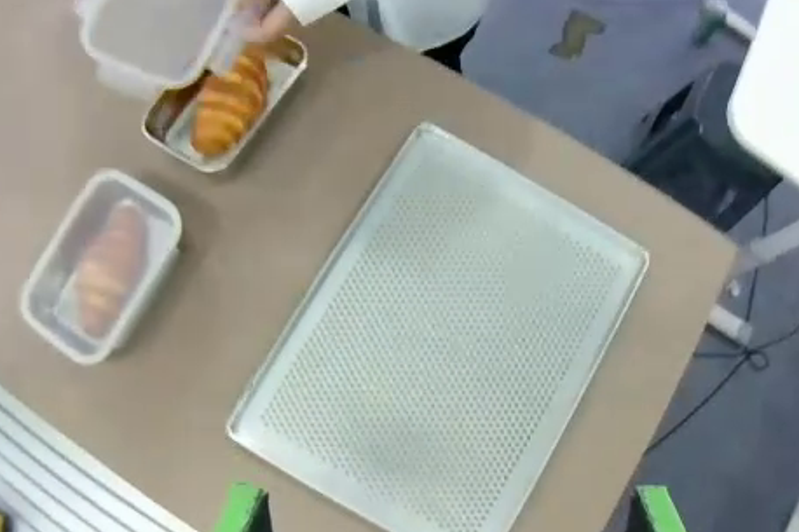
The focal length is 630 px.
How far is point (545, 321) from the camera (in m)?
0.681
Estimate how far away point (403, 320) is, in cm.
66.7
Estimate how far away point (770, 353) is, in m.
1.666
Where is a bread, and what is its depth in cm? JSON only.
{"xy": [232, 98], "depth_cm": 64.4}
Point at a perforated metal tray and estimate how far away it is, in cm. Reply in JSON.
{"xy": [416, 395], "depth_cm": 65.6}
